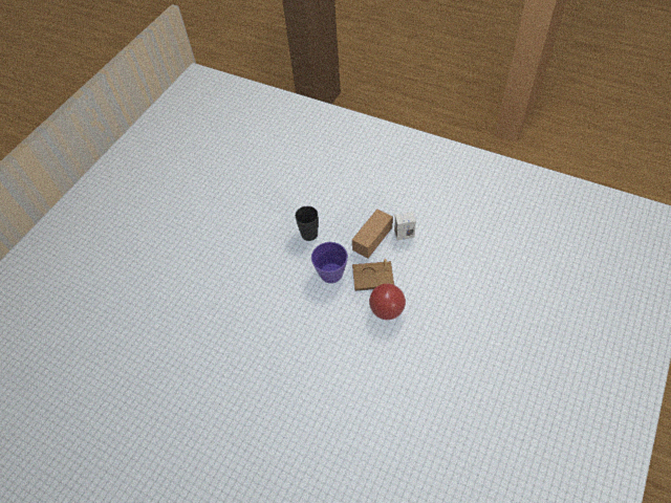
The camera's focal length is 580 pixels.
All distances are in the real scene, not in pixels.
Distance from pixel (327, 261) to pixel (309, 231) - 7.0 cm
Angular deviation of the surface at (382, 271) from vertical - 89 degrees
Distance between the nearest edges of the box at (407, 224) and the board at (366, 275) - 5.6 cm
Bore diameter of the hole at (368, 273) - 2.8 cm
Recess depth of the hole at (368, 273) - 0.4 cm
